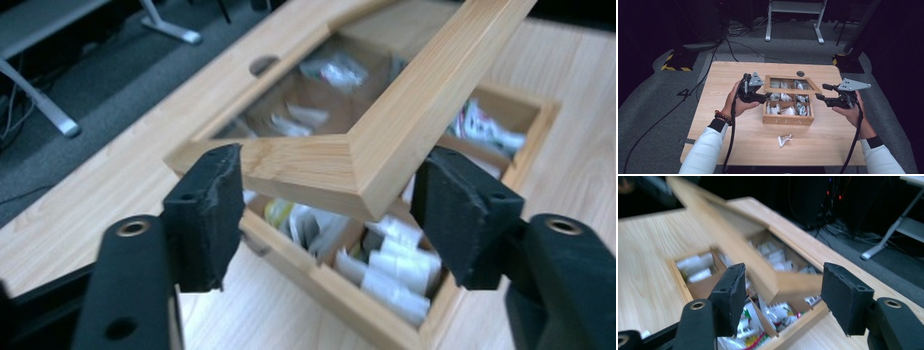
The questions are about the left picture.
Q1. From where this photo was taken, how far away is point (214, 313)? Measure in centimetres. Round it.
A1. Roughly 27 cm from the viewpoint.

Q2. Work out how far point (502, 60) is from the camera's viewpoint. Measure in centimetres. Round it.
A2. About 40 cm.

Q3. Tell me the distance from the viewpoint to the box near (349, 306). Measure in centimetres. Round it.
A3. I'd estimate 19 cm.

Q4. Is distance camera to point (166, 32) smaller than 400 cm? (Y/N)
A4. Y.

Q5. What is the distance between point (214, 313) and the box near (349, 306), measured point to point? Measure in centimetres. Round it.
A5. My estimate is 14 cm.

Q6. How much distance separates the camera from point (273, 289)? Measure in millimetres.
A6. Maybe 270 mm.

